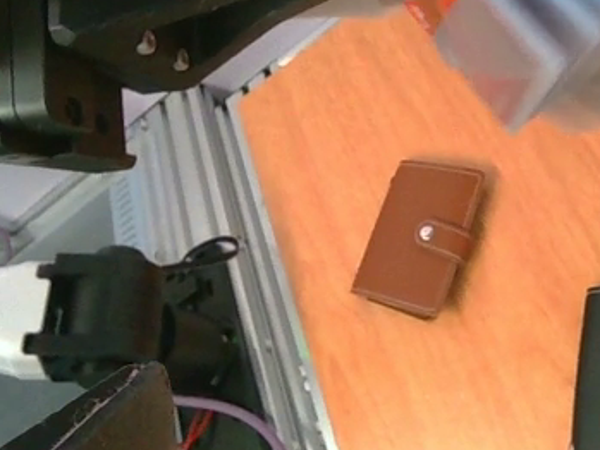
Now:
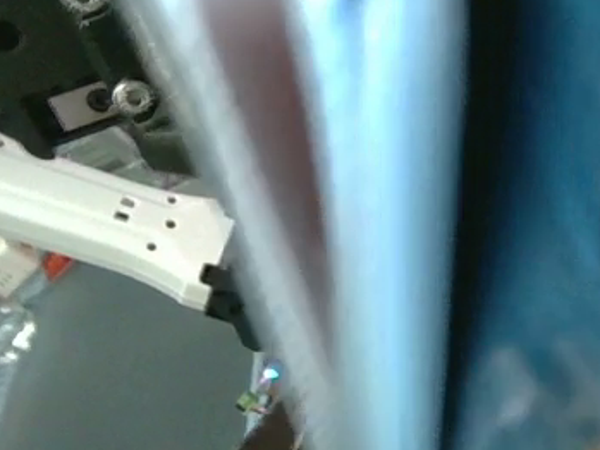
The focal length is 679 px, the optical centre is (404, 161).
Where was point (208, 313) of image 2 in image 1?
[52, 379]
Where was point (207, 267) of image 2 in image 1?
[27, 336]
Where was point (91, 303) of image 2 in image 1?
out of view
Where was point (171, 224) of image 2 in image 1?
out of view
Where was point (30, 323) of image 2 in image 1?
out of view
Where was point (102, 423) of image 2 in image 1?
out of view
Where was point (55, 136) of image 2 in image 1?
moved
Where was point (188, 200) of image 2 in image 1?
out of view
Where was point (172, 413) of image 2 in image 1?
out of view
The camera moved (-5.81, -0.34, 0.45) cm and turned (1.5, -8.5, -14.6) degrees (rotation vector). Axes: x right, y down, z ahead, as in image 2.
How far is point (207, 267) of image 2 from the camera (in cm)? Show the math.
Same point in image 1: (27, 336)
Lens distortion: small
Corrected for the turn = (27, 336) rotated by (-1.5, 8.5, 14.6) degrees = (116, 260)
Disparity in x = 116 − 207 = -91 px
Pixels from centre = 116 − 404 = -288 px
Depth = (focal length × move right − pixels from centre × move ahead) / disparity = (679 × (-5.81) − (-288) × 0.45) / (-91) = (-3944.99 − (-129.6)) / (-91) = -3815.39 / (-91) = 41.9 cm
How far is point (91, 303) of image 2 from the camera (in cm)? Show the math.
Same point in image 1: out of view, so can't triangulate
Estimated depth ≈ 73.2 cm
